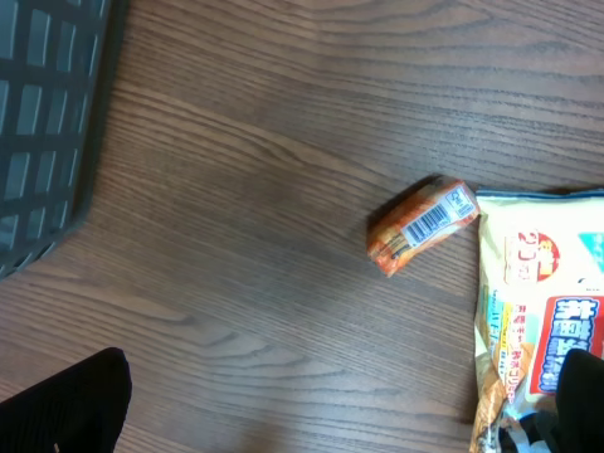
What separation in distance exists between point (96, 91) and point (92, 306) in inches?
6.86

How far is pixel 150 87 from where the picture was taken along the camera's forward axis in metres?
0.31

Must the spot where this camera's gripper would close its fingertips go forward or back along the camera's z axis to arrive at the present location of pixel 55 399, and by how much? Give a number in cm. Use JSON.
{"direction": "back", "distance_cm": 1.8}

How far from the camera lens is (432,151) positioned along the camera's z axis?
0.29 m

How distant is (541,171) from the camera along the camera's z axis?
279mm

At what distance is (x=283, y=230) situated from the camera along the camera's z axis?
317 mm

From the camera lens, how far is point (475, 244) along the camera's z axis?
0.30 metres

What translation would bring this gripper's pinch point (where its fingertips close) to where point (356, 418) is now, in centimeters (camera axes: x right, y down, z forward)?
(3.9, 12.7, 24.3)

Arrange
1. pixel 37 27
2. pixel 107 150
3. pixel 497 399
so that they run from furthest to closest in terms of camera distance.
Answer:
pixel 107 150, pixel 497 399, pixel 37 27

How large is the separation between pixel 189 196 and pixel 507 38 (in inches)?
10.11

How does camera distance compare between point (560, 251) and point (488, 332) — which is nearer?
point (560, 251)

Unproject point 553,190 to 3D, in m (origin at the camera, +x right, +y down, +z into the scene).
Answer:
(0.182, -0.026, 0.280)

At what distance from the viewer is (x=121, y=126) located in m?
0.32

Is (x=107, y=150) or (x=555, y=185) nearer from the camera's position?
(x=555, y=185)

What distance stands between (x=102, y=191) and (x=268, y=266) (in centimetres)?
14.3

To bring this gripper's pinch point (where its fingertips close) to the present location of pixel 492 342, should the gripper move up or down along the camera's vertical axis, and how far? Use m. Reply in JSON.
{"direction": "down", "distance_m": 0.053}

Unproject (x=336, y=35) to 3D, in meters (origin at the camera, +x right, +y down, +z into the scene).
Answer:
(0.025, -0.134, 0.285)

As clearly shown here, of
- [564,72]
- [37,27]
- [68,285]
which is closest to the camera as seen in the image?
[37,27]

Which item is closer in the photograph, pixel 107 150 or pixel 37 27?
pixel 37 27

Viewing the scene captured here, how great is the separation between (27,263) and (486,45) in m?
0.33

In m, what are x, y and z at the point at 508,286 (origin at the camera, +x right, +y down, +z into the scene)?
(0.143, 0.041, 0.270)

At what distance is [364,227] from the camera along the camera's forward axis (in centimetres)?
30.7

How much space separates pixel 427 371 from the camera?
32.1 centimetres

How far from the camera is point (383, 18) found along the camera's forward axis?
278 millimetres

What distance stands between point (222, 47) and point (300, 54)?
0.06m

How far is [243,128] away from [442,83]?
0.15 meters

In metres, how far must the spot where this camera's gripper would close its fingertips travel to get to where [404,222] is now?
0.17
